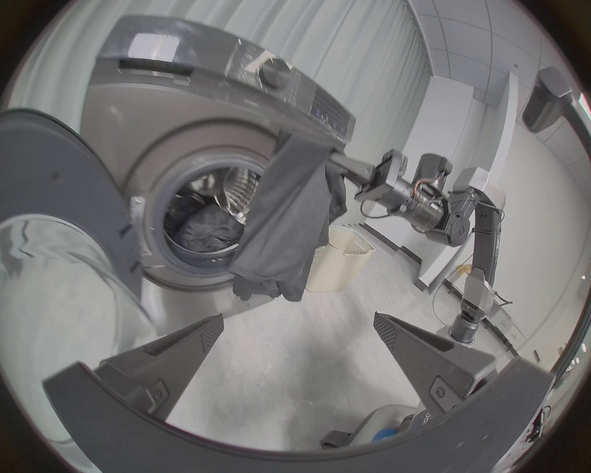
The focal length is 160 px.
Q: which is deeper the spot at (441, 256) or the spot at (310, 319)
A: spot at (441, 256)
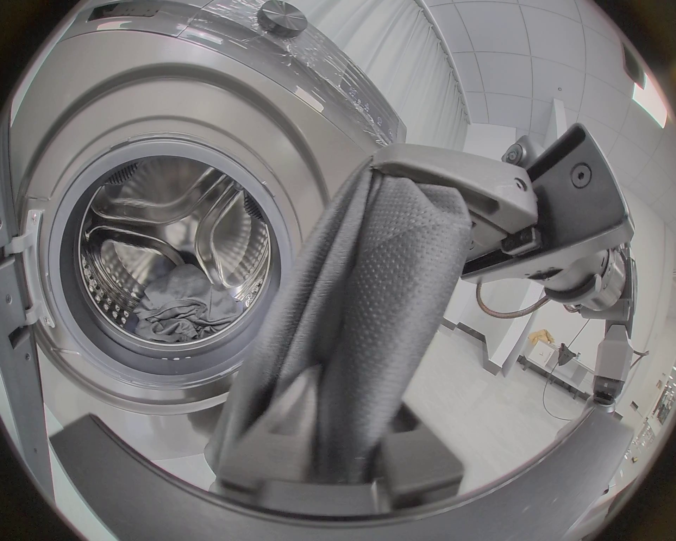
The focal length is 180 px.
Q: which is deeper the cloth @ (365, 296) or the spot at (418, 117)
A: spot at (418, 117)
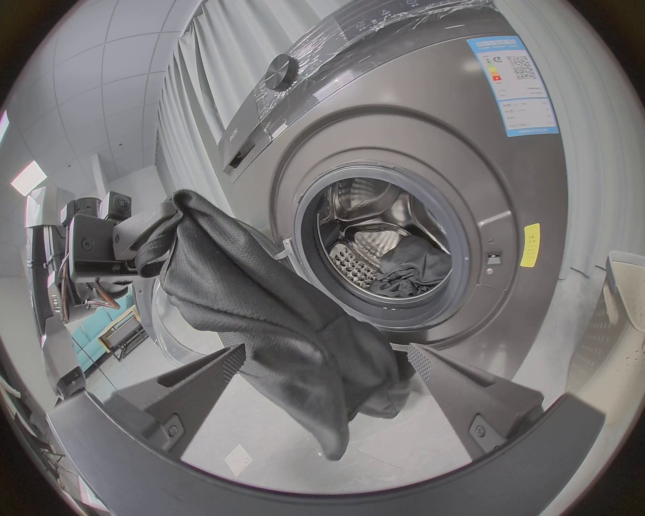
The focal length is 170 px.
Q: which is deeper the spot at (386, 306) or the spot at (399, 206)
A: spot at (399, 206)
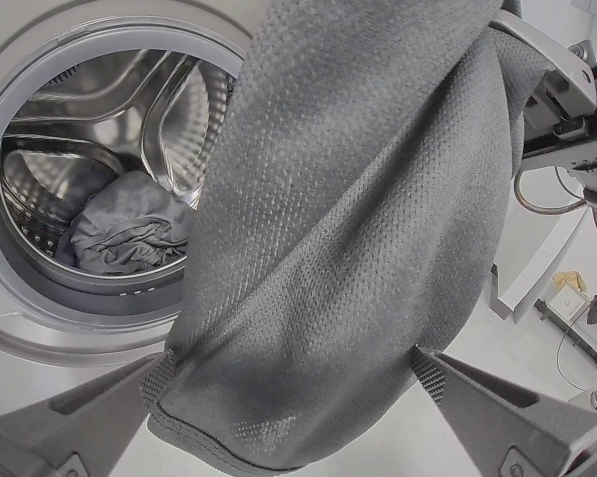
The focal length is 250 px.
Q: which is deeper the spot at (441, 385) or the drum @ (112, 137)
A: drum @ (112, 137)
